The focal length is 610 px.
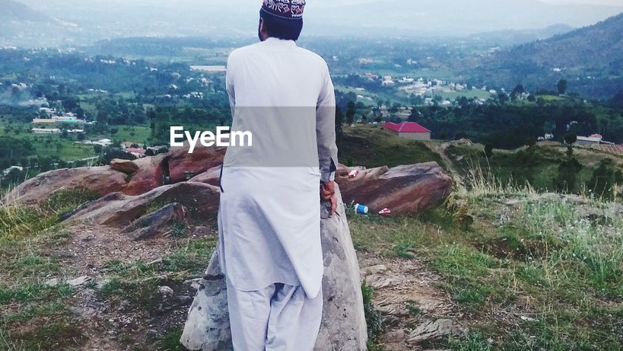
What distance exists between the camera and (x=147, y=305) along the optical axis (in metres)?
5.04

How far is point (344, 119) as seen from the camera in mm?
27951

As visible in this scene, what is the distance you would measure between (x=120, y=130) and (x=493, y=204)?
34.3 meters

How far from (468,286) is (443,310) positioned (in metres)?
0.59

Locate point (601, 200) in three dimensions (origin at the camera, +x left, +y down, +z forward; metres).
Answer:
(-4.46, 0.37, 9.56)

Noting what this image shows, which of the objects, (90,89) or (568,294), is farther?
(90,89)

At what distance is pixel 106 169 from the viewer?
31.8 feet

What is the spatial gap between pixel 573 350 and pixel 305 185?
92.3 inches

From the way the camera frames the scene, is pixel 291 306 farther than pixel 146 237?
No

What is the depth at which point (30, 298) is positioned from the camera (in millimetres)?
5146

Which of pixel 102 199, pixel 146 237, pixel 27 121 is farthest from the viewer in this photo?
pixel 27 121

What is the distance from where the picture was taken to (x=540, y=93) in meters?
59.4

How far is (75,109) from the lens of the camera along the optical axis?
5004cm

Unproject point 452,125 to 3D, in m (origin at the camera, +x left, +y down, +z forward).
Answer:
(-9.85, -3.53, 42.61)

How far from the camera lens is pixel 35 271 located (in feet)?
19.0

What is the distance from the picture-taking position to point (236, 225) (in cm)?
376

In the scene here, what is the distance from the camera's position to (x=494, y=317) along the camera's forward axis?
5.02 metres

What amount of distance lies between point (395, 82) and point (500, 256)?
67.8 metres

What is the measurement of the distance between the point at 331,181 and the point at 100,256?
10.5 feet

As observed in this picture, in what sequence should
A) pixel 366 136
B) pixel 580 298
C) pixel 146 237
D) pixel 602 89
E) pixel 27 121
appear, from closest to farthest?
pixel 580 298
pixel 146 237
pixel 366 136
pixel 27 121
pixel 602 89

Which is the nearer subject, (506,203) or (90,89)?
(506,203)

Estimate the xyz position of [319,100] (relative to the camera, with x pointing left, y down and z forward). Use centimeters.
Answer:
(-5, -49, 395)

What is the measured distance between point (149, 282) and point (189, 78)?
6643cm
